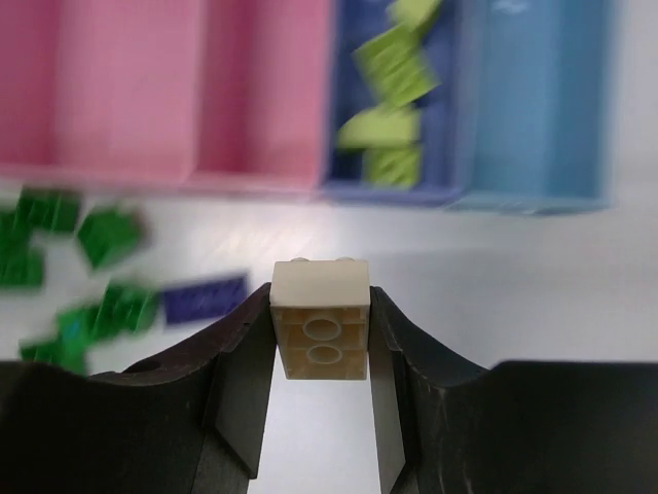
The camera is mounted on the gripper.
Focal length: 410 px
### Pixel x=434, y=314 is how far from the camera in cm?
Roughly 28.2 cm from the viewpoint.

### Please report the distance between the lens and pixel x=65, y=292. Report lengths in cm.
It's roughly 30.7 cm from the lens.

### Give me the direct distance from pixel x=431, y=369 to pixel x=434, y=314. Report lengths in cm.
About 21.6 cm apart.

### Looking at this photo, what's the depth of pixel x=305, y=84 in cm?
28.6 cm or so.

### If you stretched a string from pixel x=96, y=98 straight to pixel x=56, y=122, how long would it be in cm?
They're about 3.7 cm apart.

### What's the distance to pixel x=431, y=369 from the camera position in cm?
7.3 cm.

